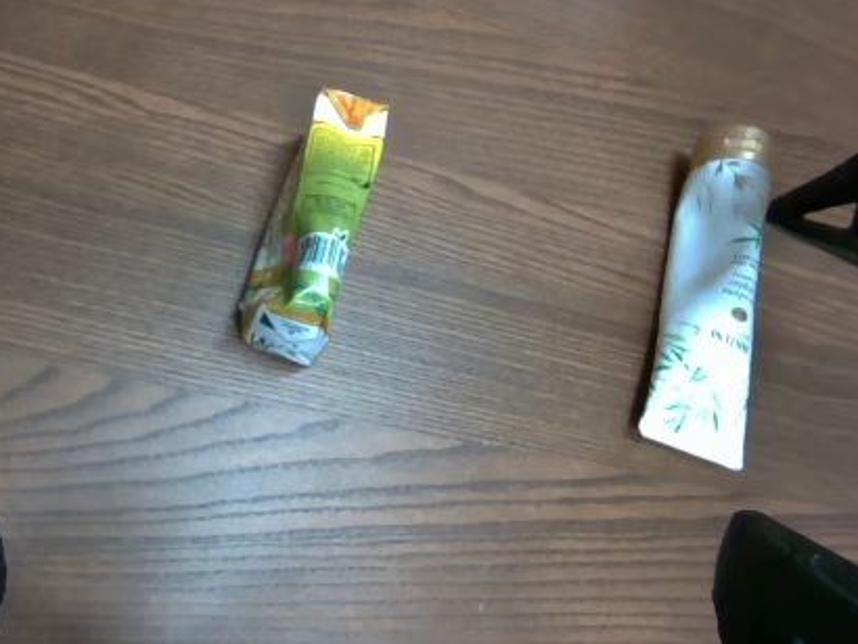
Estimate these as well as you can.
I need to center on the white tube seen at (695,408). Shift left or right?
right
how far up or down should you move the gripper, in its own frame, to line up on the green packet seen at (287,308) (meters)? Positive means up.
-0.064
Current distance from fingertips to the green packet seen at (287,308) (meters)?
0.219
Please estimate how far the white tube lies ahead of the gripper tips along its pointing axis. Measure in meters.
0.255
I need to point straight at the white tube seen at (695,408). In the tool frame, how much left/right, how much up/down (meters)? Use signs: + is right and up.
[0.201, -0.151]
